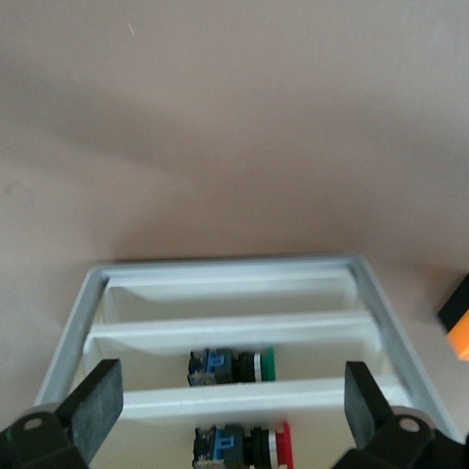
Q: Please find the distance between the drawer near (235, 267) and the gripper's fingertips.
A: 22.9 centimeters
